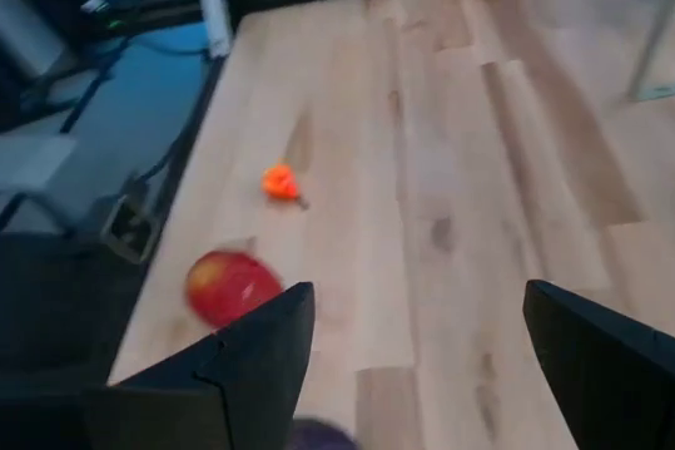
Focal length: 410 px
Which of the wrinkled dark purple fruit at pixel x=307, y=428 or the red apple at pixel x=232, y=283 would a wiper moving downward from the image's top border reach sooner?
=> the red apple
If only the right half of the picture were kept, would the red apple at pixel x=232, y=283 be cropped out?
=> yes
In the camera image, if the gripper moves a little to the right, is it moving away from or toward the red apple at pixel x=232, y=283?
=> away from
